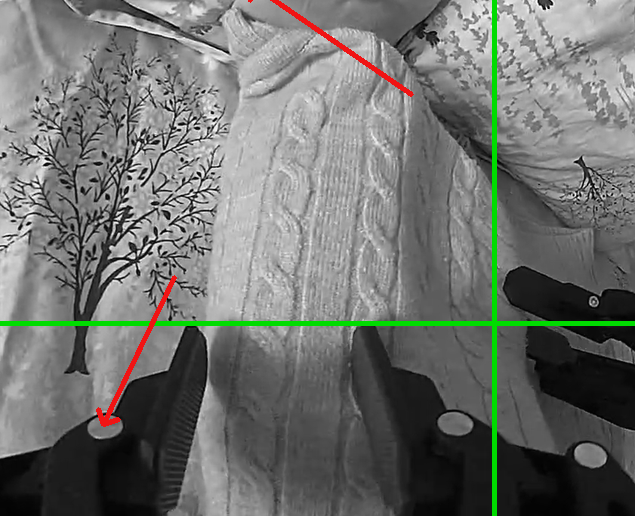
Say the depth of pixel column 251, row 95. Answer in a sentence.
Pixel column 251, row 95 is at a depth of 17 cm.
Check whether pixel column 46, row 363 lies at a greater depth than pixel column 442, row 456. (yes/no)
Yes
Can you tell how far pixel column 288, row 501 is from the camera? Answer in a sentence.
The z-distance from the camera to pixel column 288, row 501 is 11 cm.
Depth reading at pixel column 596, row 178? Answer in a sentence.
Measured from the camera, pixel column 596, row 178 is 31 cm away.
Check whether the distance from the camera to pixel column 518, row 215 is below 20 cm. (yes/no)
No
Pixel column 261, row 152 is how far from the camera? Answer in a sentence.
The distance between the camera and pixel column 261, row 152 comes out to 15 cm.
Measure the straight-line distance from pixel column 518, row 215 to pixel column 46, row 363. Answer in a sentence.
From pixel column 518, row 215 to pixel column 46, row 363 it is 31 cm.
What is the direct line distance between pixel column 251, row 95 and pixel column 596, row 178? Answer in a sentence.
Pixel column 596, row 178 lies at a distance from pixel column 251, row 95 of about 28 cm.
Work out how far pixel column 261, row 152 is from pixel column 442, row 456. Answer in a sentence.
The direct distance between pixel column 261, row 152 and pixel column 442, row 456 works out to 11 cm.
